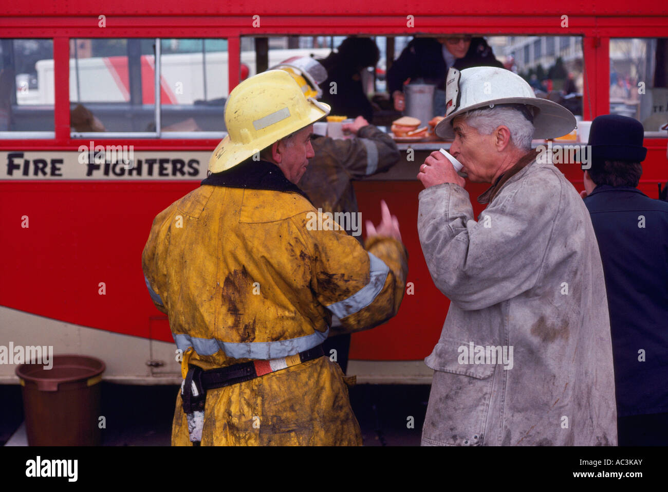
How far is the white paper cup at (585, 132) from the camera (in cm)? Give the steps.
Edges: (585, 120), (581, 143)
True span ~ 13.8 cm
Span in pixels = sqrt((585 - 581)**2 + (143 - 120)**2) = 23 px
Focal length ~ 620 px
Depth = focal length * true span / span in pixels = 620 * 13.8 / 23 = 372.0 cm
